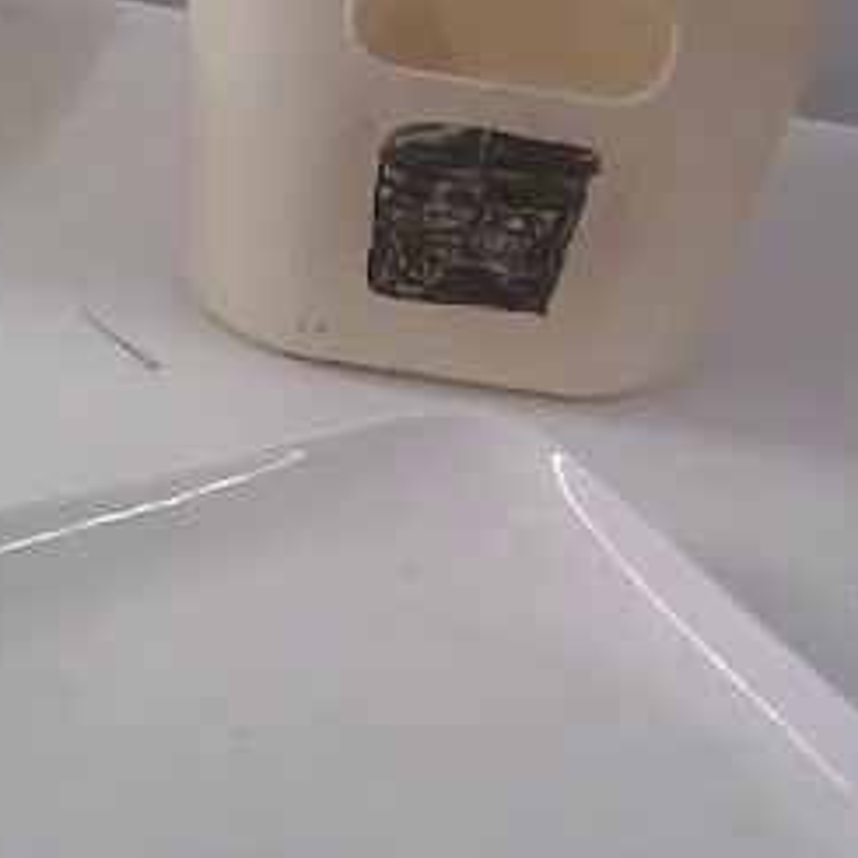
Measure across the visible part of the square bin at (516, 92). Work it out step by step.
Physical size ≈ 14.6 cm
Edge pixels: (190, 85), (800, 85)
Size in pixels = 800 - 190 = 610 px
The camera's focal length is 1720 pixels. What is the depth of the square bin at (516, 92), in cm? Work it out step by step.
Distance from the camera = focal length · physical size / size in pixels = 1720 · 14.6 / 610 = 41.2 cm
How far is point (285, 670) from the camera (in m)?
0.38
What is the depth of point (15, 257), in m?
0.52
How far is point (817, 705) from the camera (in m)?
0.38
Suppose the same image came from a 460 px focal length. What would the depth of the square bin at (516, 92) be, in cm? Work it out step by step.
Distance from the camera = focal length · physical size / size in pixels = 460 · 14.6 / 610 = 11.0 cm
